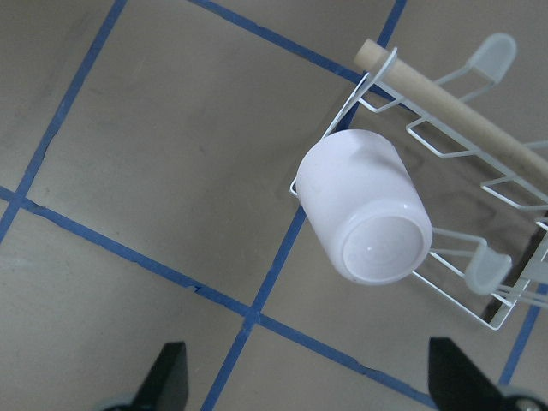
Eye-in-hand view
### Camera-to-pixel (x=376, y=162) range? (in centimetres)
23.3cm

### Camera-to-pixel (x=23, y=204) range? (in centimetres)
36.2cm

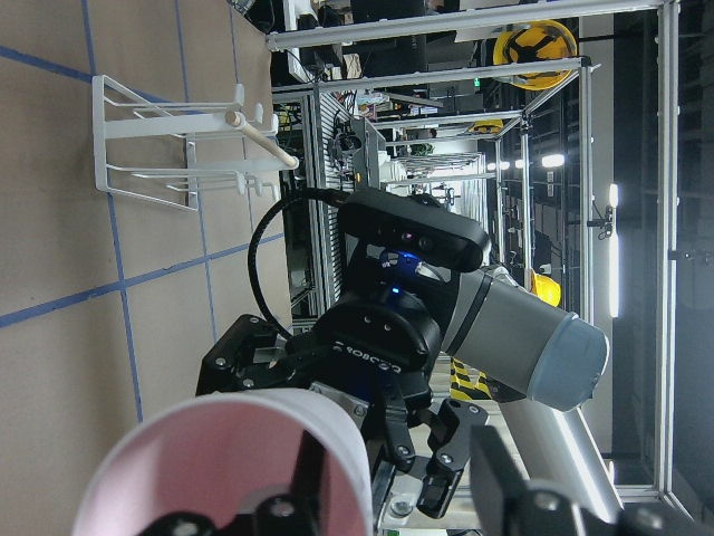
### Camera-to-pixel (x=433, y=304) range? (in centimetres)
31.4cm

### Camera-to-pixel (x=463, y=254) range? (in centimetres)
28.2cm

